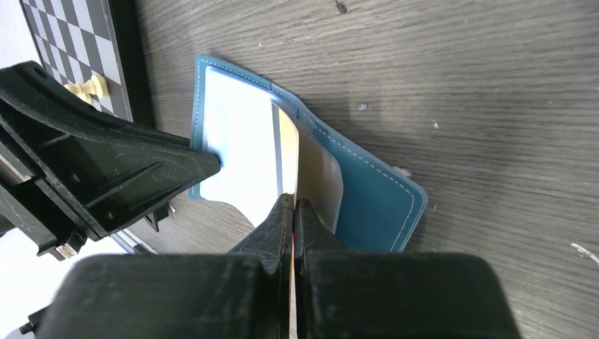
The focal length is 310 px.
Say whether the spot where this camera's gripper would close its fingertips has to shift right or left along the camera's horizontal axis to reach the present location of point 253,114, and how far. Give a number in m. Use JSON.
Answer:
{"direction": "left", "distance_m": 0.024}

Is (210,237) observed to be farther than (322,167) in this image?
Yes

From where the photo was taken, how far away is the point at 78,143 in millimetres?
167

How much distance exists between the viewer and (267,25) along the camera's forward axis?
0.501ft

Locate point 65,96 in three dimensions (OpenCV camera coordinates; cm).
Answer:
(-13.9, -4.4, 17.7)

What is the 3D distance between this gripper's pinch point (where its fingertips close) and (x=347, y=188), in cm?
2.7

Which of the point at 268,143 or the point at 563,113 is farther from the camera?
the point at 268,143

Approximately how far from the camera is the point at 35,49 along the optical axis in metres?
0.439

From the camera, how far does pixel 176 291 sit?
0.105 ft

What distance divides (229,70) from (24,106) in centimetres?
10.1

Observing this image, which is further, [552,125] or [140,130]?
[140,130]

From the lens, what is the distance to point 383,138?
0.130 m

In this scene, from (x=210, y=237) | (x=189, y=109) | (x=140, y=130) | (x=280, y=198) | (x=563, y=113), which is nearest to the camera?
(x=563, y=113)

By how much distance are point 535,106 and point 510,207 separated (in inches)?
1.39

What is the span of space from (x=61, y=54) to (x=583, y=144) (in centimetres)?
47.1

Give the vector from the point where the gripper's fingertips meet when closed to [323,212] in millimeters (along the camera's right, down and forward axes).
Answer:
(14, 4, 1)

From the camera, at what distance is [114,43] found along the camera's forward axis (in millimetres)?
236

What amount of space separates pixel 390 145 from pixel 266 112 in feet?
0.243

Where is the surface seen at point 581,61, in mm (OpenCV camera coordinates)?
(75, -30, 82)

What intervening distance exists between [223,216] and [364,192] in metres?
0.152

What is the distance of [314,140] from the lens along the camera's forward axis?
15.0cm

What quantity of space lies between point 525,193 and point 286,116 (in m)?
0.104

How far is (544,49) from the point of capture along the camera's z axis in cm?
8.6

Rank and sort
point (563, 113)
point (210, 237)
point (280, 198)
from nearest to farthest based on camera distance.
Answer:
point (563, 113), point (280, 198), point (210, 237)

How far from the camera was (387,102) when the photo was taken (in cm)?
12.3

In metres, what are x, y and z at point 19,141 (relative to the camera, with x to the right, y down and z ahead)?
(-0.139, -0.014, 0.149)

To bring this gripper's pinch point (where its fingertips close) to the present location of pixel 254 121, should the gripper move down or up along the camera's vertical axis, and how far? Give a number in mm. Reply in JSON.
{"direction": "up", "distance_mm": 46}
